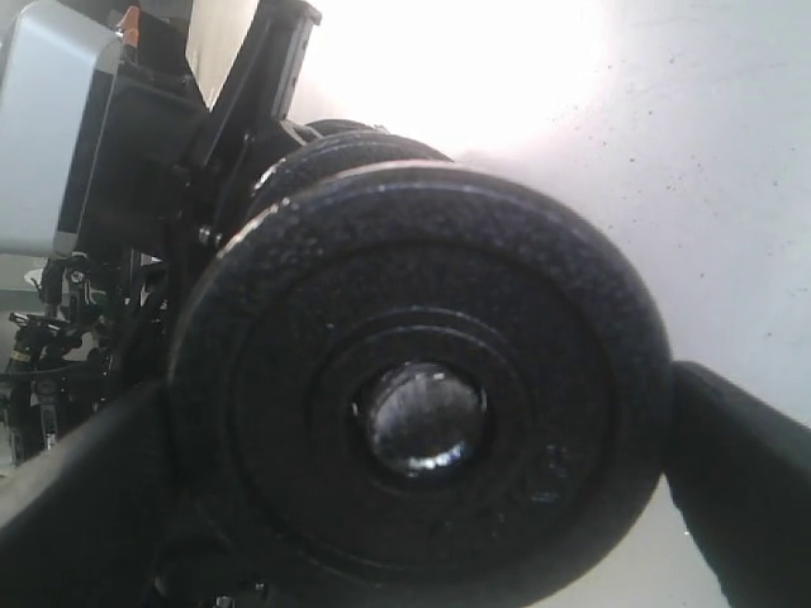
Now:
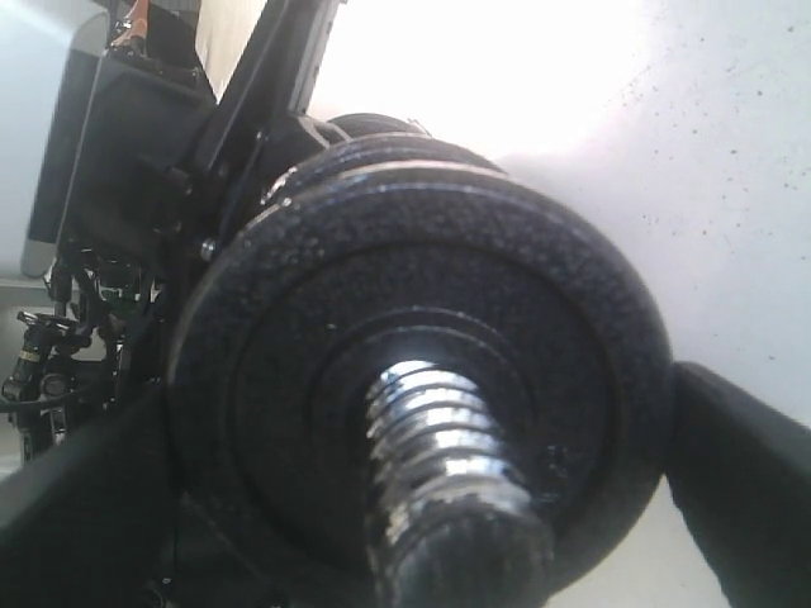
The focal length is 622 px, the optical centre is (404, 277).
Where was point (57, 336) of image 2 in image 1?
[48, 337]
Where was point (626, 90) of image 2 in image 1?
[561, 100]
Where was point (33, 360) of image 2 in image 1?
[24, 360]
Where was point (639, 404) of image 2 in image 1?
moved
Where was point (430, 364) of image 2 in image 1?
moved
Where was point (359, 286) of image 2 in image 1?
moved
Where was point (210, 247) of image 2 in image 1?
[207, 232]
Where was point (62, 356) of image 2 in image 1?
[53, 357]
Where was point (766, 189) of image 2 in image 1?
[661, 181]
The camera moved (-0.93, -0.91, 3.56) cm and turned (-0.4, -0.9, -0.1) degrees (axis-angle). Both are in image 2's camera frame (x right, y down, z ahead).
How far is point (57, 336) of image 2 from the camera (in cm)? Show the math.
Match in image 1: (48, 337)
Lens distortion: small
Without the rotation = (48, 337) rotated by (0.4, 0.9, 0.1) degrees = (61, 332)
Parallax in x = 61 - 57 = 4 px, too small to triangulate
Depth ≈ 161.9 cm
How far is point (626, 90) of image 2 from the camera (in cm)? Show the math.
Match in image 1: (561, 100)
Lens distortion: small
Without the rotation = (561, 100) rotated by (0.4, 0.9, 0.1) degrees = (572, 95)
Parallax in x = 572 - 626 = -54 px
Pixels from centre = 572 - 404 = 168 px
Depth = (focal length * move right - pixels from centre * move ahead) / parallax = (622 * (-0.93) - 168 * 3.56) / (-54) = (-578.46 - 598.08) / (-54) = -1176.54 / (-54) = 21.8 cm
